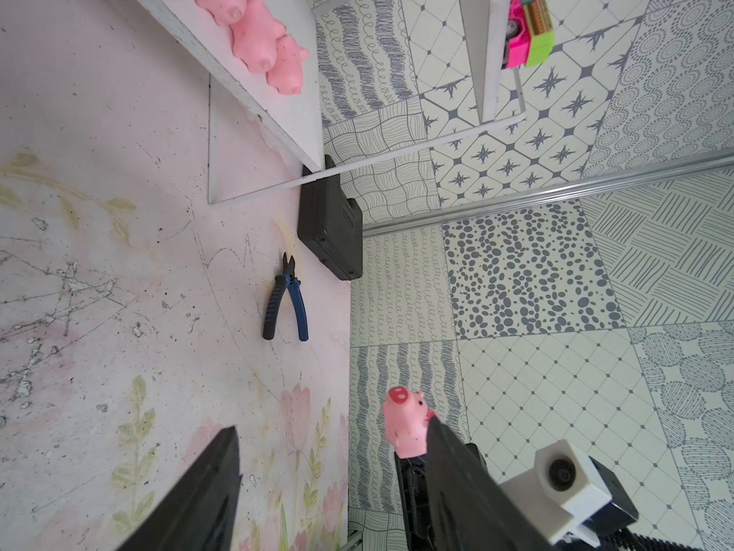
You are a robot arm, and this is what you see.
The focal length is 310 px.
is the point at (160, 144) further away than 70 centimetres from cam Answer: no
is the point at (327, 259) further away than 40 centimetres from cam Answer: yes
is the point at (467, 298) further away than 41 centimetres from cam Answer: yes
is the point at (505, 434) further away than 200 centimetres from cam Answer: no
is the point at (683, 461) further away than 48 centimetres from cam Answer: yes
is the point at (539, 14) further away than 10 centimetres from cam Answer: yes
